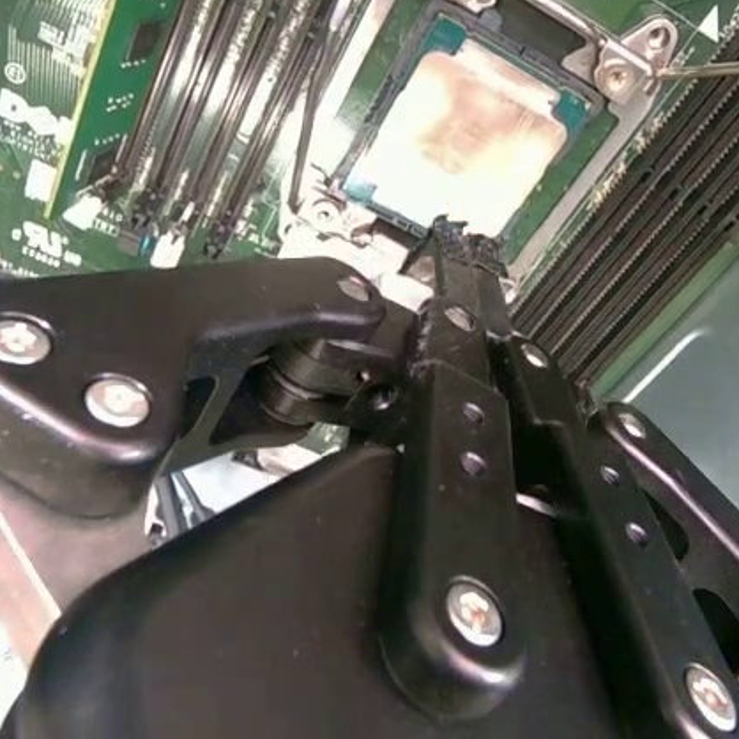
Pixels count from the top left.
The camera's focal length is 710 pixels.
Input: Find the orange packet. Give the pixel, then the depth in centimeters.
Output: not in this picture
Input: Where along the depth axis is the cpu, counting from the camera, in centimeters? Digits only.
Output: 18.0
